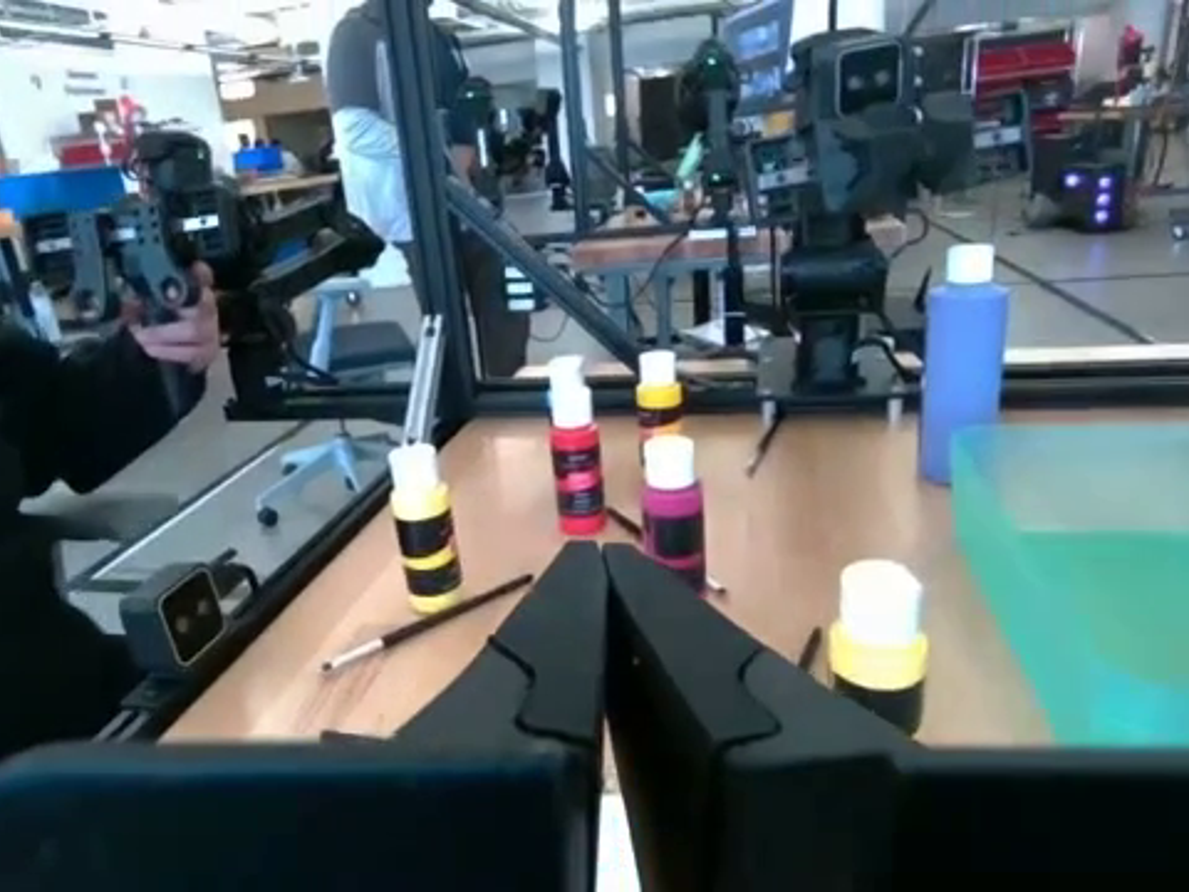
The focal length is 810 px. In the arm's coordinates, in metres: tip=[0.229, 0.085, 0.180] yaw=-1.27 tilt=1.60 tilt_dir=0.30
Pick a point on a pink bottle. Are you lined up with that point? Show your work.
Pink bottle: at (675, 499)
Spot straight below the gripper: below the picture
Gap right in the picture ~ 0.049 m
Gap up in the picture ~ 0.299 m
Picture right, in the arm's axes = (cos(yaw), sin(yaw)) = (cos(-1.27), sin(-1.27)) = (0.296, -0.955)
Picture up, in the arm's axes = (-sin(yaw), cos(yaw)) = (0.955, 0.296)
Move = gap right * picture right + gap up * picture up = 0.049 * (0.296, -0.955) + 0.299 * (0.955, 0.296) = (0.300, 0.042) m
New position = tip + move = (0.229, 0.085) + (0.300, 0.042) = (0.529, 0.127) m
Length of the move = sqrt(0.300**2 + 0.042**2) = 0.303 m
Lined up (within 0.02 m)? 0.303 >= 0.02, so no
